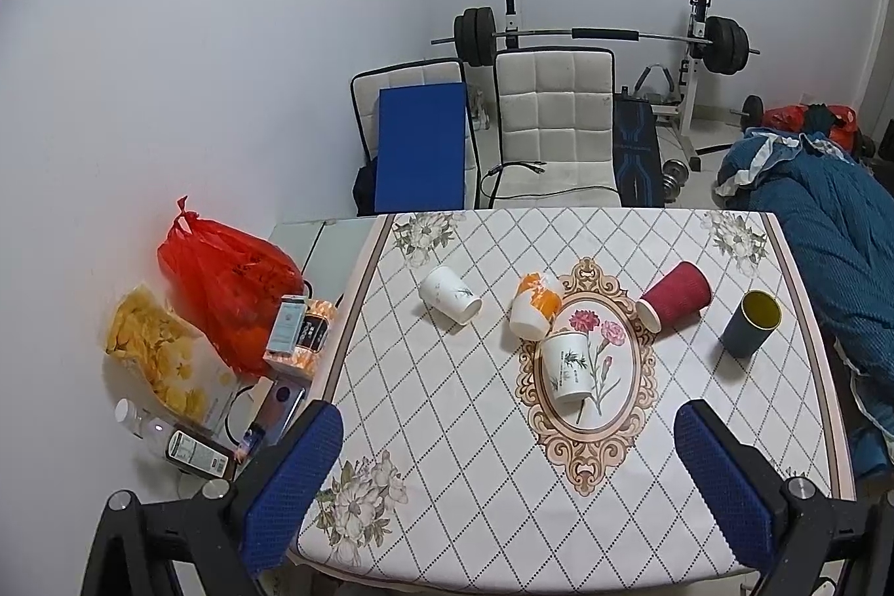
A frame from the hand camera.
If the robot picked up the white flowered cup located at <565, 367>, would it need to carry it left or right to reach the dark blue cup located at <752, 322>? Right
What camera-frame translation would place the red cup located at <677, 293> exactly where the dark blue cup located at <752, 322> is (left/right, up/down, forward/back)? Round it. Right by 9 cm, then down by 4 cm, then back by 9 cm
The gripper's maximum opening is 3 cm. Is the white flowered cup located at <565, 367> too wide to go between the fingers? Yes
